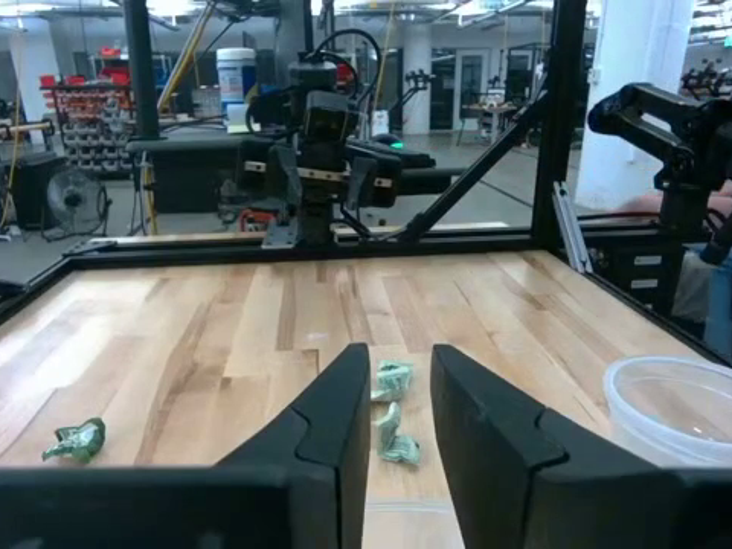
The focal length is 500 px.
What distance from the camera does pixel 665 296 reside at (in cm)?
87.3

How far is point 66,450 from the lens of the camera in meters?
0.341

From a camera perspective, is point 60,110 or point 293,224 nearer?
point 293,224

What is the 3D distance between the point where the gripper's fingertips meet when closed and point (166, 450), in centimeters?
30.7

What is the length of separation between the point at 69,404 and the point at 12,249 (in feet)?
10.951

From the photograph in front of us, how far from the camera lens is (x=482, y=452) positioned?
7.2 centimetres

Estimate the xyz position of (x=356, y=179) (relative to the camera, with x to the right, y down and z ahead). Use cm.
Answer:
(-1.2, -11.5, 59.6)

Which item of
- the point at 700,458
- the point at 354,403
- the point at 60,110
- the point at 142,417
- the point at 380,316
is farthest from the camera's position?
the point at 60,110

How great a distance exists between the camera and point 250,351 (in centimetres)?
48.8

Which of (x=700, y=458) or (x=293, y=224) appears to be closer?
(x=700, y=458)

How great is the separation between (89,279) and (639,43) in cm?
360.5

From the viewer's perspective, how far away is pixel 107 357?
478mm

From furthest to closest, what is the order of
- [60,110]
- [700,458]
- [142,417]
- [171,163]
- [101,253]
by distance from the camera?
[60,110] > [171,163] > [101,253] > [142,417] > [700,458]

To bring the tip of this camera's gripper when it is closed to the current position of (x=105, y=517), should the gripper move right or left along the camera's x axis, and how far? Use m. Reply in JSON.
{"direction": "left", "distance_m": 0.027}

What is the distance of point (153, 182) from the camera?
1.070 m

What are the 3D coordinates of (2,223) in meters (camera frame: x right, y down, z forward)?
(-2.501, -0.351, 3.316)

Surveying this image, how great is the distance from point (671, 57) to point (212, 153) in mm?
3349

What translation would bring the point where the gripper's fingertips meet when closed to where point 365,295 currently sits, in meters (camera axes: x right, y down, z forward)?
(-0.009, 0.006, 0.504)

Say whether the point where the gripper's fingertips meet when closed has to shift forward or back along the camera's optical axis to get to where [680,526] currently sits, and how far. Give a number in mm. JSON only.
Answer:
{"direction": "back", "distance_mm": 73}

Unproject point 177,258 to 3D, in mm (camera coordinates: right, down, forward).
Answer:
(-279, -24, 725)

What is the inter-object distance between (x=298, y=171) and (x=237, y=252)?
20.6 cm

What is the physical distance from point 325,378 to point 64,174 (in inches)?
151.19

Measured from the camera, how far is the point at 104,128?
381.5 centimetres

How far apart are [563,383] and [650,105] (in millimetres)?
467

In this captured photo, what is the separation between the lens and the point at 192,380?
0.439m

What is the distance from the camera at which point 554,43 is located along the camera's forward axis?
2.279 ft

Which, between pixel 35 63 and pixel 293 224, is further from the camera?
pixel 35 63
